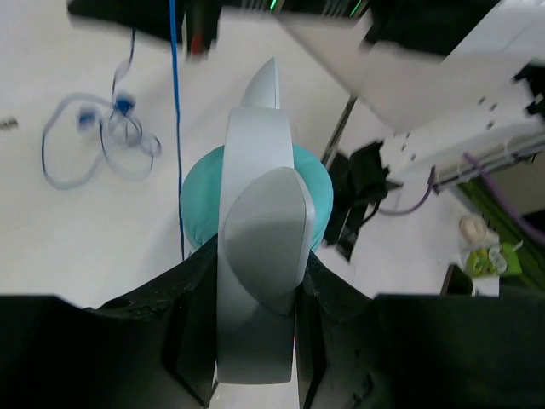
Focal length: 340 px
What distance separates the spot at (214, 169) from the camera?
About 15.5 centimeters.
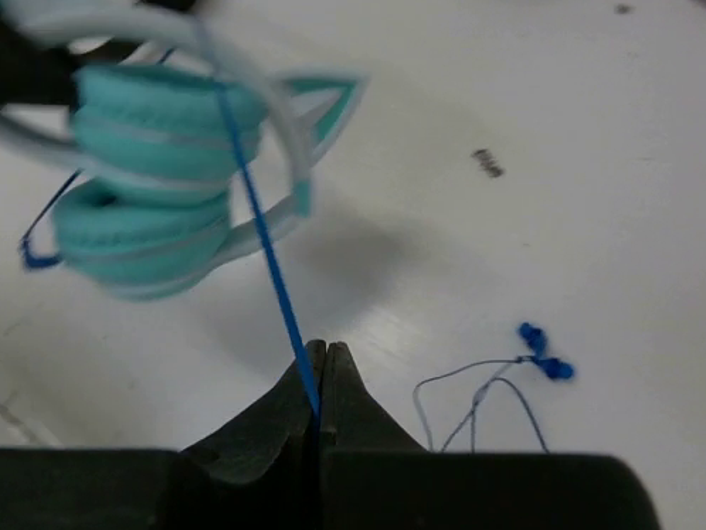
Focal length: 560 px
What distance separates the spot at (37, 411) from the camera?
About 45.9 centimeters.
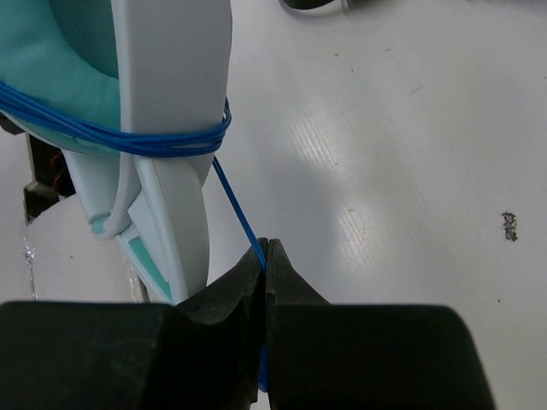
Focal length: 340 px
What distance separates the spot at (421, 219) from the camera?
About 34.0 centimeters.
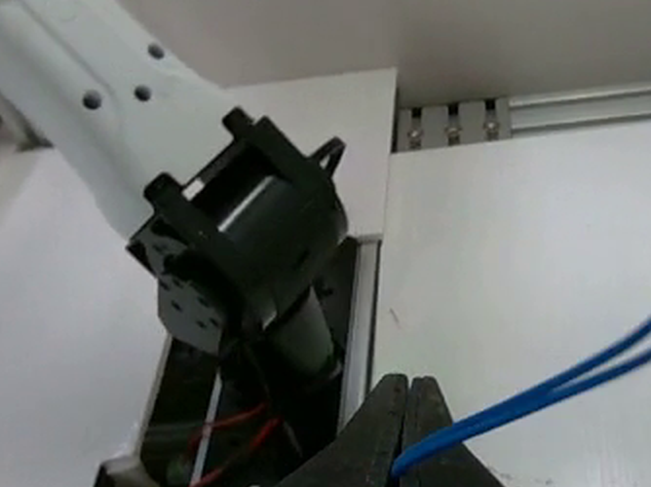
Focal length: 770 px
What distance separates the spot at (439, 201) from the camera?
About 51.2 centimeters.
